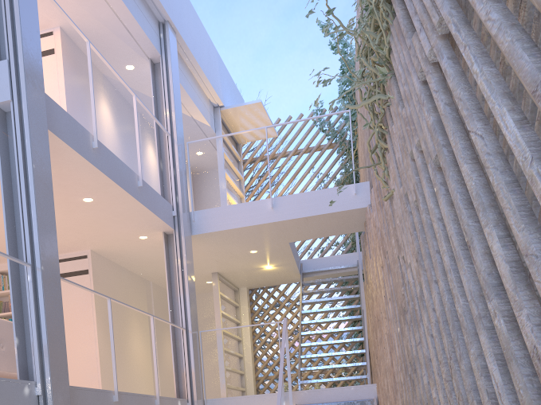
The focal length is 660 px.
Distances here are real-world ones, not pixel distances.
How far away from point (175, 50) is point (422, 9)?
3.73 metres

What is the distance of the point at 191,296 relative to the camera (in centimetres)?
464

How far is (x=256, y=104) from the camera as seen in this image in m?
6.31

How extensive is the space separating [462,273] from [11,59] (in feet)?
8.01

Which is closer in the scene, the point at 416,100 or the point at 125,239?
the point at 416,100

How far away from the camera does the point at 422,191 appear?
185cm

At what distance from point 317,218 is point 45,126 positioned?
2.15 metres

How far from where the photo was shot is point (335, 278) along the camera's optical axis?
6102mm

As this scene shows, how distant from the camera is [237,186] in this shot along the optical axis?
21.5 feet

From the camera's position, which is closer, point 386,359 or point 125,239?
point 386,359

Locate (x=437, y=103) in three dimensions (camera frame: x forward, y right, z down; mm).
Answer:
(1493, 330, -179)

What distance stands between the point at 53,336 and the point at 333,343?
9.59 feet

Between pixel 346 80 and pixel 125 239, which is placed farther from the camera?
pixel 346 80

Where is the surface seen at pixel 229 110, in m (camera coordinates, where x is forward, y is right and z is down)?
(6.35, -0.36, -0.73)

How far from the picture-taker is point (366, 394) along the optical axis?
4.28m

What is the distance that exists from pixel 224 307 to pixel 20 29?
133 inches

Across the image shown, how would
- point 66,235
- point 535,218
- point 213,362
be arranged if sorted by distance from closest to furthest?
point 535,218, point 66,235, point 213,362

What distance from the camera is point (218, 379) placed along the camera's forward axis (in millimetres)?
6318

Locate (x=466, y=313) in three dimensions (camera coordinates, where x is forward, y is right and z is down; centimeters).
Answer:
(123, 36, 19)

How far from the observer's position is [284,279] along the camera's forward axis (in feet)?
20.9

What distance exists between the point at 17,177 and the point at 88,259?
2.11m

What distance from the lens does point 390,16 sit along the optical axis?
2.43 m

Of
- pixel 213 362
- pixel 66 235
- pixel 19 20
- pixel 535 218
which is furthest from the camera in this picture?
pixel 213 362
